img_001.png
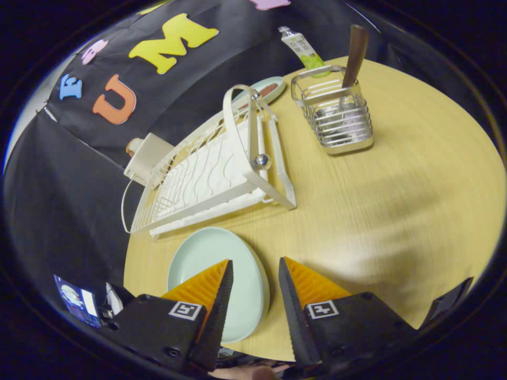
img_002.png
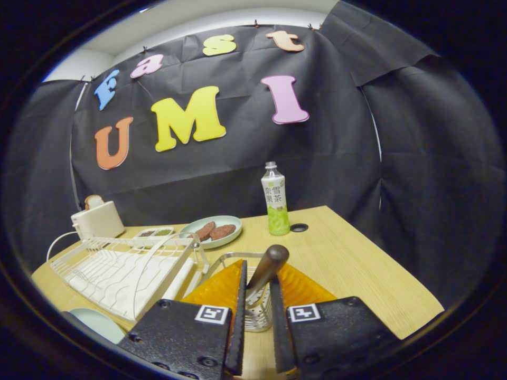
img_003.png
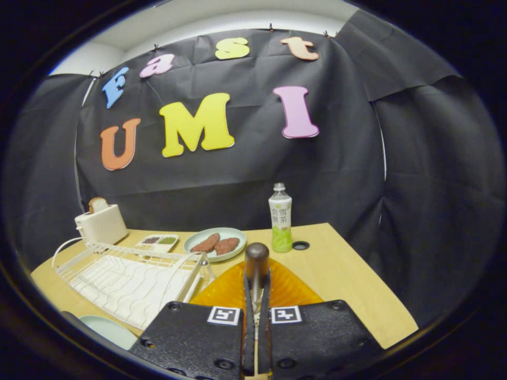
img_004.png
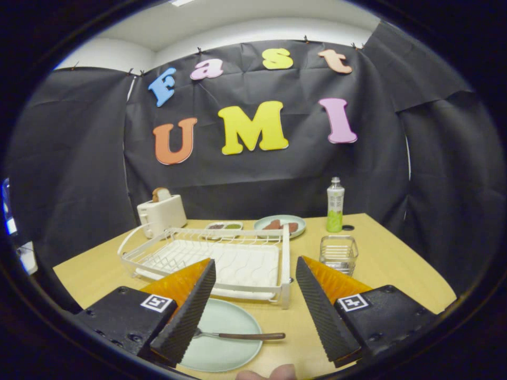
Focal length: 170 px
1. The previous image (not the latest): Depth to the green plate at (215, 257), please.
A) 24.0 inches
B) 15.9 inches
B)
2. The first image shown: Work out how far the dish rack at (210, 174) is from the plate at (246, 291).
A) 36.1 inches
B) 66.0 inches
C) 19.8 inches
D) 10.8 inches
D)
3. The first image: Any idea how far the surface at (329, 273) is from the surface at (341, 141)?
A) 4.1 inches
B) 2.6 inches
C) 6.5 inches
C)
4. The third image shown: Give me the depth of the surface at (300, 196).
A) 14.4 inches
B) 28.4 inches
B)
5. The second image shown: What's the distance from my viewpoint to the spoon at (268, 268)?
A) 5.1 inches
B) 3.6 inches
B)
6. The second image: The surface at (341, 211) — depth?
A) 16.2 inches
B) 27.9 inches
B)
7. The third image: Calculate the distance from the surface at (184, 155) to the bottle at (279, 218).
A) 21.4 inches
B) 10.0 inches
A)
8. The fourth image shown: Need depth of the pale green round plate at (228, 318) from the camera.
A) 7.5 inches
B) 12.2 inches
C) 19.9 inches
A)
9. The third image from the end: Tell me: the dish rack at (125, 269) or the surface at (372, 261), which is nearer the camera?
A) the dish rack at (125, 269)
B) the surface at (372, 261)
B)
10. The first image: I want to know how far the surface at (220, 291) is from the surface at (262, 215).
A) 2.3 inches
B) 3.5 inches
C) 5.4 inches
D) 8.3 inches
C)
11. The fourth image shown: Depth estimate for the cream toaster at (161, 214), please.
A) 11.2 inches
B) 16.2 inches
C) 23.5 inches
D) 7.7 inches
C)
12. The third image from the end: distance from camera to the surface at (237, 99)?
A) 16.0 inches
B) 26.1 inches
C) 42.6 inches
B)
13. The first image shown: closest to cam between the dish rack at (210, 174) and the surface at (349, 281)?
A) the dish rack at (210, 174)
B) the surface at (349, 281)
B)
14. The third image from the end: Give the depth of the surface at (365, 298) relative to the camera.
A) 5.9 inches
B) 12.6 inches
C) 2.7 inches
A)
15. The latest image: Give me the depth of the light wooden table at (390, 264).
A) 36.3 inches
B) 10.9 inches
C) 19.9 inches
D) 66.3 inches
B)
